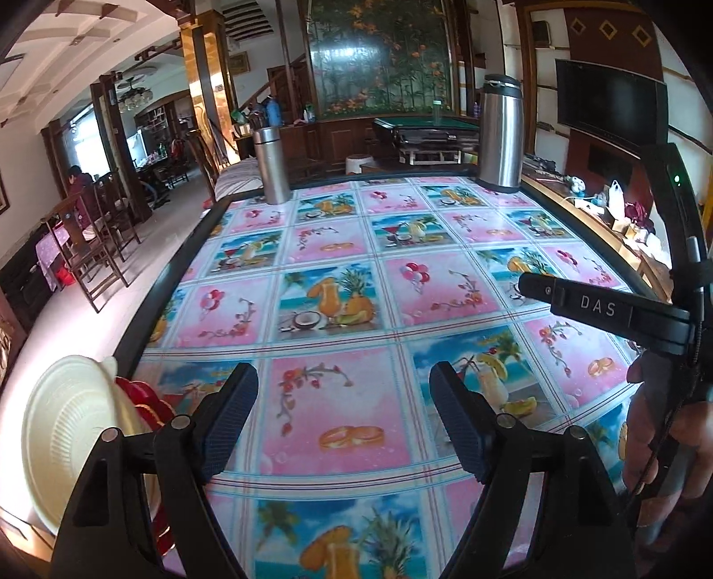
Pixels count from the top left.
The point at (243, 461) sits 19.0 cm from the camera.
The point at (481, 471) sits 6.0 cm from the camera.
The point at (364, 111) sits 279.2 cm from the camera.
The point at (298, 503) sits 16.2 cm from the camera.
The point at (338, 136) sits 284.4 cm from the camera.
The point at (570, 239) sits 39.5 cm from the camera.
